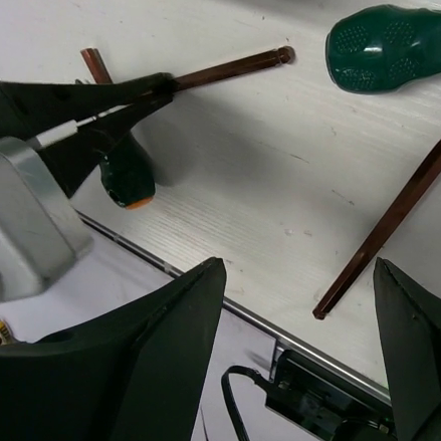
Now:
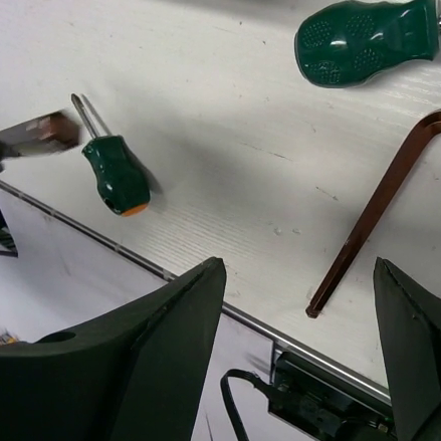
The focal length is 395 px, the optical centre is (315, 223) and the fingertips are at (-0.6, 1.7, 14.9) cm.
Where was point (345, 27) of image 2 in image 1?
[382, 34]
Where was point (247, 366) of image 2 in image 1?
[248, 362]
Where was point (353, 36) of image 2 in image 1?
[390, 44]
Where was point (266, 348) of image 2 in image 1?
[268, 345]
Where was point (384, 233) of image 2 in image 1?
[400, 240]
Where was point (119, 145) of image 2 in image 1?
[125, 136]
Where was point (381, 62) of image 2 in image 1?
[416, 72]
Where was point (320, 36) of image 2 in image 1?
[356, 41]
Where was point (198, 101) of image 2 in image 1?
[212, 96]
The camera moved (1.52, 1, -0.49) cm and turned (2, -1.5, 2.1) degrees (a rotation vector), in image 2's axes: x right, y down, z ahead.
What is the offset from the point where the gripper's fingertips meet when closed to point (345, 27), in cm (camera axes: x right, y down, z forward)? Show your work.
In image 1: (382, 34)
Lens distortion: small
With the camera's turn undone = (382, 34) rotated by (-2, 1.5, -2.1) degrees = (385, 47)
Disparity in x = 385 - 345 = 40 px
Pixels from centre = 385 - 315 = 70 px
Depth = (focal length * move right - pixels from centre * move ahead) / disparity = (395 * 1.52 - 70 * (-0.49)) / 40 = (600.4 - (-34.3)) / 40 = 634.7 / 40 = 15.9 cm
Right of the camera = (x - centre x) * depth / focal length = (345 - 315) * 15.9 / 395 = 1.2 cm
Down from the camera = (y - centre y) * depth / focal length = (27 - 223) * 15.9 / 395 = -7.9 cm
Offset = (right, down, depth) - fingertips = (1.2, -7.9, 15.9) - (-0.6, 1.7, 14.9) = (1.8, -9.6, 1.0) cm
Between the fingers? no
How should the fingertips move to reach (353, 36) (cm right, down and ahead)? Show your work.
In image 1: (390, 44)
Lens distortion: small
With the camera's turn undone = (390, 44) rotated by (-2, 1.5, -2.1) degrees = (393, 57)
Disparity in x = 393 - 353 = 40 px
Pixels from centre = 393 - 315 = 78 px
Depth = (focal length * move right - pixels from centre * move ahead) / disparity = (395 * 1.52 - 78 * (-0.49)) / 40 = (600.4 - (-38.22)) / 40 = 638.62 / 40 = 16.0 cm
Right of the camera = (x - centre x) * depth / focal length = (353 - 315) * 16.0 / 395 = 1.5 cm
Down from the camera = (y - centre y) * depth / focal length = (36 - 223) * 16.0 / 395 = -7.6 cm
Offset = (right, down, depth) - fingertips = (1.5, -7.6, 16.0) - (-0.6, 1.7, 14.9) = (2.1, -9.3, 1.1) cm
Between the fingers? no
